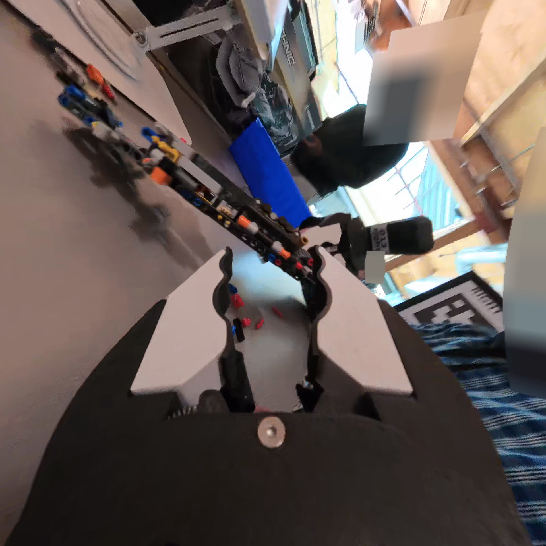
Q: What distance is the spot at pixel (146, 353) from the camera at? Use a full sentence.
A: Looking through the camera, the spot at pixel (146, 353) is about 0.070 meters away.
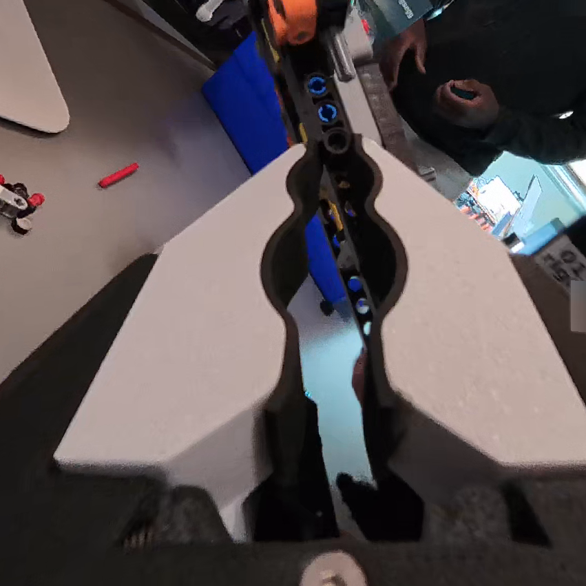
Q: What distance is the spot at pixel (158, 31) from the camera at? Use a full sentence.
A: Looking through the camera, the spot at pixel (158, 31) is about 0.559 meters away.
